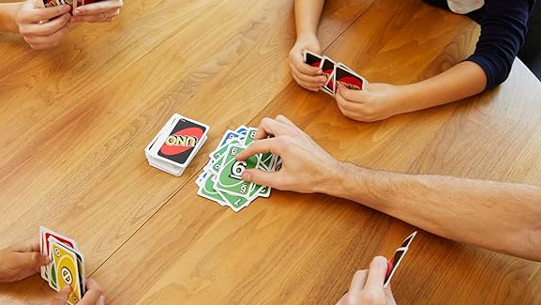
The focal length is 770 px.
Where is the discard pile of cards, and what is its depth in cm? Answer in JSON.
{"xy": [232, 170], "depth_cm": 105.3}
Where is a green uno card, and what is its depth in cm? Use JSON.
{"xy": [234, 173], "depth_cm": 104.9}
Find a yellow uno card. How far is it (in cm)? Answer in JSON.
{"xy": [67, 270], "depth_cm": 92.1}
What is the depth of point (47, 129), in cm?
109.6
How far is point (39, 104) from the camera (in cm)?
112.5
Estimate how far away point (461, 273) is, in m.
0.952
